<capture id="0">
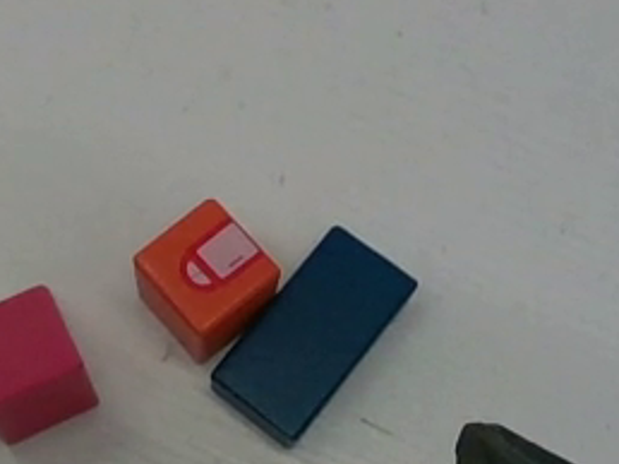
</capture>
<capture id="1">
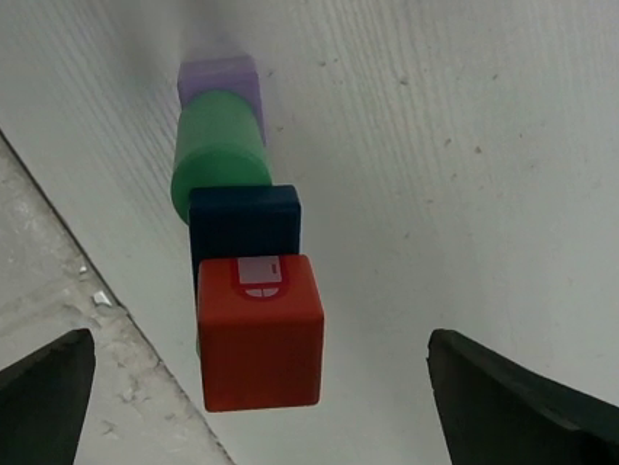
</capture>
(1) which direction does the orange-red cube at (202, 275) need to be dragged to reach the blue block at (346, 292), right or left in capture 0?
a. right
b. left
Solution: a
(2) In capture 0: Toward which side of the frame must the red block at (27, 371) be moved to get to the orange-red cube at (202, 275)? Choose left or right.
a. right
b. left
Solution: a
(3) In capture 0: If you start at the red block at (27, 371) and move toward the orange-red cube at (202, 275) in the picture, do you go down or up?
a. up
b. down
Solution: a
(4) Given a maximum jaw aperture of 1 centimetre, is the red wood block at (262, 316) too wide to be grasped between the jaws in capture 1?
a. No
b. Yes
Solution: b
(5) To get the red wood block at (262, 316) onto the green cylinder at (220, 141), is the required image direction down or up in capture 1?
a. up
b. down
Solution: a
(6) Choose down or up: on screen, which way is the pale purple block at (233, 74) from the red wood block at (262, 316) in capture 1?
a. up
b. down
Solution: a
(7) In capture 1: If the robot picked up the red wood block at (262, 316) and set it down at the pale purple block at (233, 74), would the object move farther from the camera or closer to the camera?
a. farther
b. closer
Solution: a
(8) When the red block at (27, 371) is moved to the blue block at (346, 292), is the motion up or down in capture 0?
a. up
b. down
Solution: a
